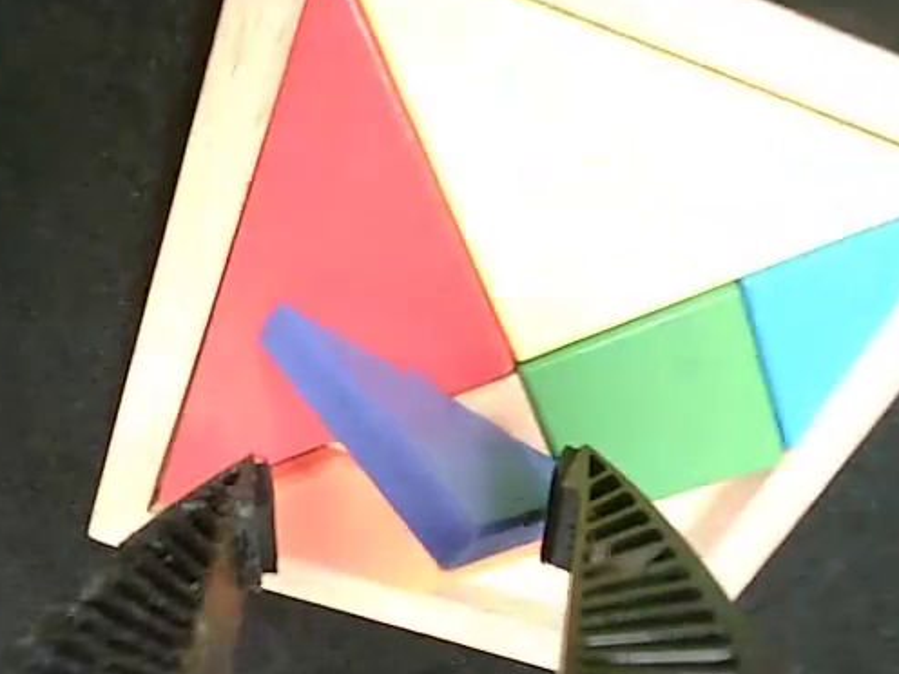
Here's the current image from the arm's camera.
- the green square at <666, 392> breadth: 1.5in
